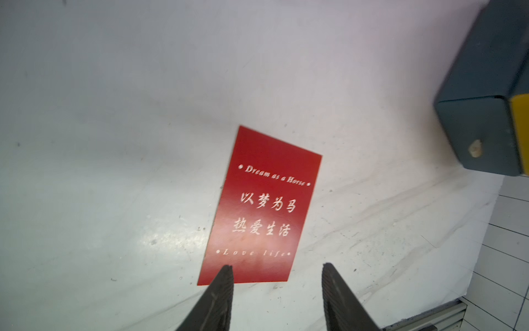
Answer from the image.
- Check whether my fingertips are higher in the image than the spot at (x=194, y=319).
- Yes.
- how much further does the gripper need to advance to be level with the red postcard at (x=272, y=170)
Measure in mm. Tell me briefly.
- 97 millimetres ahead.
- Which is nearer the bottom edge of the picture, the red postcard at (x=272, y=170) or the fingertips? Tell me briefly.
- The fingertips are closer to the bottom edge than the red postcard at (x=272, y=170).
